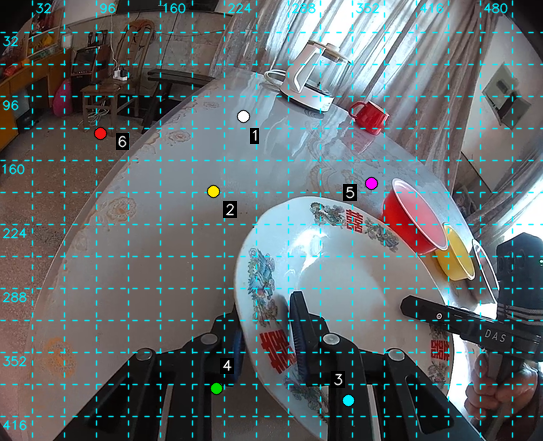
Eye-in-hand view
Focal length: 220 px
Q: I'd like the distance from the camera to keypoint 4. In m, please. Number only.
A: 0.094
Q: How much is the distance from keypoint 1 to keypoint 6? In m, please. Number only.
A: 1.734
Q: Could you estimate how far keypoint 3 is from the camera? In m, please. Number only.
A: 0.044
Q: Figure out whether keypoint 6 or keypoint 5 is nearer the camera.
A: keypoint 5
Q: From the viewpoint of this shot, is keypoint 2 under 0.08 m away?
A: No
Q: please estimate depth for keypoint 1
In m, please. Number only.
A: 0.310
